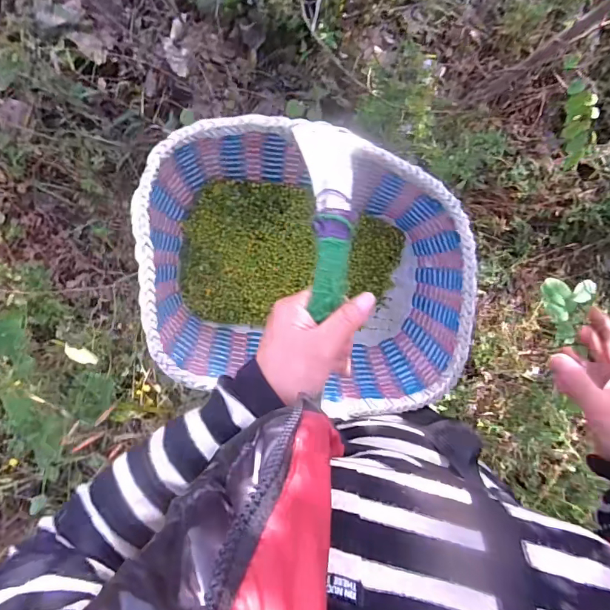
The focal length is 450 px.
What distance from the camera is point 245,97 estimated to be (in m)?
1.212

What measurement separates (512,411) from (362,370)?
2.691ft

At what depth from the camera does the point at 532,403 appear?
3.771ft

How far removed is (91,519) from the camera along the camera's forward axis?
0.290 meters

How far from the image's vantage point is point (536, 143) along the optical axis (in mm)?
1429

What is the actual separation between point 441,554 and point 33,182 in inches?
45.29

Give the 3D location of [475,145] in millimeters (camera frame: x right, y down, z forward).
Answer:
(465, -435, 1231)

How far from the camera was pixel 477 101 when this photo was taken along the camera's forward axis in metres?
1.111

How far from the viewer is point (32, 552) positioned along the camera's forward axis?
0.916 feet

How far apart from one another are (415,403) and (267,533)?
347 millimetres

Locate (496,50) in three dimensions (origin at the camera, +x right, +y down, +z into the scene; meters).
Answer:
(0.601, -0.801, 1.414)

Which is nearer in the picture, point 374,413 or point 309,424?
point 309,424

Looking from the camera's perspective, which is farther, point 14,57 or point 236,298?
point 14,57

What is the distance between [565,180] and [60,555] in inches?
65.18

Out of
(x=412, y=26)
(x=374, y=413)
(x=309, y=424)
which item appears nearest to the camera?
(x=309, y=424)

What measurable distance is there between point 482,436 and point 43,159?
126.8cm

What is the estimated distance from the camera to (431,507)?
9.63 inches

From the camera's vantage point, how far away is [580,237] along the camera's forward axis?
165.7 centimetres

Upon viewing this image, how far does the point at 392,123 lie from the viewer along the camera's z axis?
3.763 ft

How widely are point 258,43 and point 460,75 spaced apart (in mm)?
683

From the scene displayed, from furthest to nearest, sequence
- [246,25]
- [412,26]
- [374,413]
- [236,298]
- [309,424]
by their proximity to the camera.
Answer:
[412,26], [246,25], [236,298], [374,413], [309,424]

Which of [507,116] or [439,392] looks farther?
[507,116]

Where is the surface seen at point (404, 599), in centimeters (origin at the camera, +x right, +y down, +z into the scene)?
(4.3, 12.7, 19.4)
